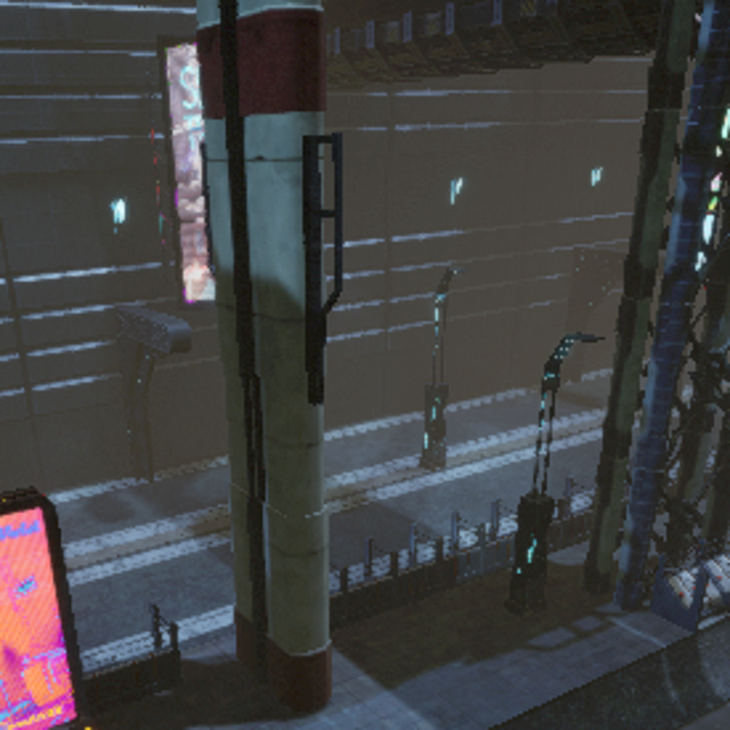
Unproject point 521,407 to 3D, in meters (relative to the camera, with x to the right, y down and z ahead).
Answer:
(5.46, 1.73, 31.27)

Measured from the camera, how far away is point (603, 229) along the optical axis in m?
34.6

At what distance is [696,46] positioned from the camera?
16.0m

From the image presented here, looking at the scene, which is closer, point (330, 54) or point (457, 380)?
point (330, 54)

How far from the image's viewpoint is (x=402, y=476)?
2450 cm

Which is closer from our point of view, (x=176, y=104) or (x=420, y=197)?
(x=176, y=104)

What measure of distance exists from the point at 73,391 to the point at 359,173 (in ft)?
36.2

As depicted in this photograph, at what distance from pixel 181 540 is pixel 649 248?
39.3ft

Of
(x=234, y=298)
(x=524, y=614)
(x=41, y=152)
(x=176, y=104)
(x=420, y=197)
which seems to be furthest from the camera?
(x=420, y=197)

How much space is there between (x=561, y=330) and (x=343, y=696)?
23091 millimetres

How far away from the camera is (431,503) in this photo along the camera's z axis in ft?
74.2

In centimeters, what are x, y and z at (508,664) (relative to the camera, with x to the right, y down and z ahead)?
(263, 550, 1512)

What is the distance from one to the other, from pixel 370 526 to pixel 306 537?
336 inches

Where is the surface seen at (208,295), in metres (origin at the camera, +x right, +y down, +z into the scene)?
(-4.57, -1.84, 25.06)

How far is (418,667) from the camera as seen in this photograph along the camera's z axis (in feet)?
49.1

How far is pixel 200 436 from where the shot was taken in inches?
1019

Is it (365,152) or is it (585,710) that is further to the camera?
(365,152)

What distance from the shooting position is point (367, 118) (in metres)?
27.3

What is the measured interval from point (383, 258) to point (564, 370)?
9995mm

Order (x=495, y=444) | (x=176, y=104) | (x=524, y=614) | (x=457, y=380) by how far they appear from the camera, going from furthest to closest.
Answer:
1. (x=457, y=380)
2. (x=495, y=444)
3. (x=176, y=104)
4. (x=524, y=614)

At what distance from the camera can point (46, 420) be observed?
75.1 ft

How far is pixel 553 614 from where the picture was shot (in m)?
16.9

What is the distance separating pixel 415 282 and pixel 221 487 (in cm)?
1009
